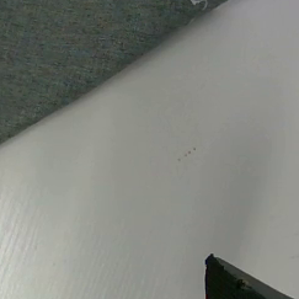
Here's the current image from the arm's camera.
depth at the spot at pixel x=237, y=118 - 33.4 centimeters
depth at the spot at pixel x=199, y=122 - 33.4 centimeters
depth at the spot at pixel x=278, y=271 - 31.7 centimeters
depth at the spot at pixel x=10, y=104 - 33.6 centimeters
depth at the spot at pixel x=164, y=37 - 34.0 centimeters
